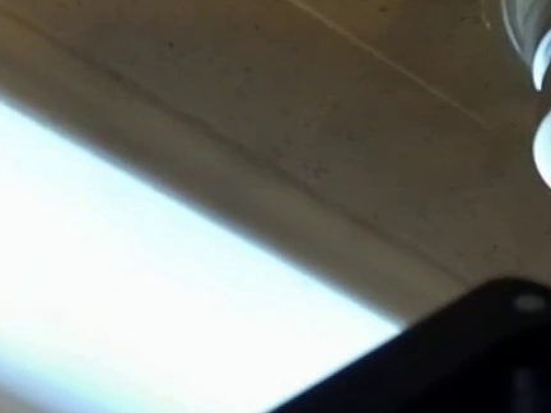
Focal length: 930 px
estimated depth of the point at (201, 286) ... 10.4in
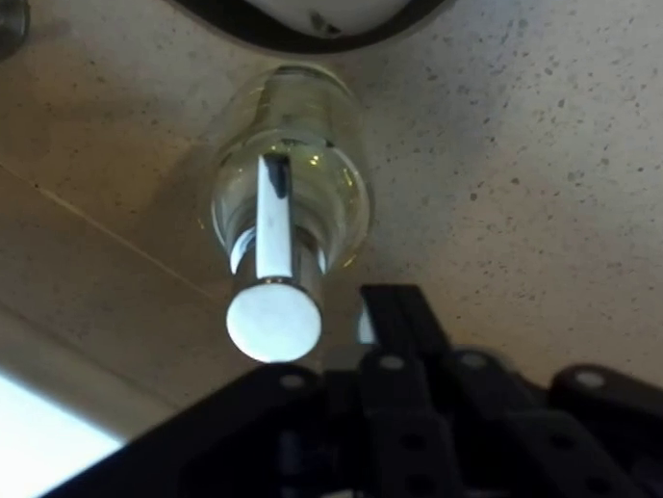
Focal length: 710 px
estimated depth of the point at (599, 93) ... 14.6in
